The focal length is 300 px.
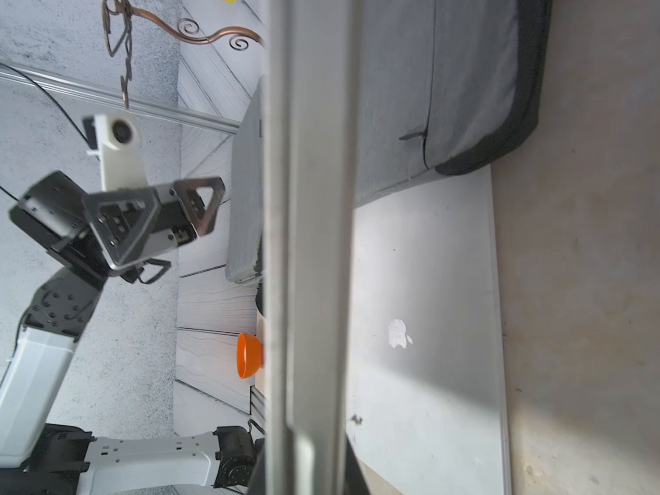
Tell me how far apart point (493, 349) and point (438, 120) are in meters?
0.17

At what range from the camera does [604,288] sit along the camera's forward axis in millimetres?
189

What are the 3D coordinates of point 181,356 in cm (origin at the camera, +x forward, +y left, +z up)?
(74.9, 39.5, -27.1)

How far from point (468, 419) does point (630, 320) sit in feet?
0.43

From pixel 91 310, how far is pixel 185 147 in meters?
0.59

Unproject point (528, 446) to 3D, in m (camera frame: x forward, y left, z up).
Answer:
(0.215, -0.139, -0.131)

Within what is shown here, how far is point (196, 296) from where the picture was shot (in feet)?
2.54

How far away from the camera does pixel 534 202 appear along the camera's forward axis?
22.4cm

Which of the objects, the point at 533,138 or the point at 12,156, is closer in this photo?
the point at 533,138

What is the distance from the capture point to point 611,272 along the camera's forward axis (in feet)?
0.61

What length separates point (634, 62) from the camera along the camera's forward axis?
0.18 metres

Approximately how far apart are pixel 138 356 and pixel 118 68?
674 mm

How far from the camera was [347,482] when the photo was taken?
0.06 metres

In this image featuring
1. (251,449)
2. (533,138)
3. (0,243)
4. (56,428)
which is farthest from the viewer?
(0,243)

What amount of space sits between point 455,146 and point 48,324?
44.6 cm

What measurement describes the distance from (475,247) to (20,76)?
99.5cm

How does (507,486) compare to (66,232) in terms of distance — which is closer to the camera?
(507,486)

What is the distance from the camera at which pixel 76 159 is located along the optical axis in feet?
2.28

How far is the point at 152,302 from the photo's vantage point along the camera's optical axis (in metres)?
0.73

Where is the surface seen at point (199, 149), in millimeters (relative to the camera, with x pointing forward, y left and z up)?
(810, 370, 256)

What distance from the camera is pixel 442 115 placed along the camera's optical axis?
0.24m

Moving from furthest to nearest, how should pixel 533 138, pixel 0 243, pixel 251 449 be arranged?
pixel 0 243 → pixel 251 449 → pixel 533 138

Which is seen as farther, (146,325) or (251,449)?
(146,325)
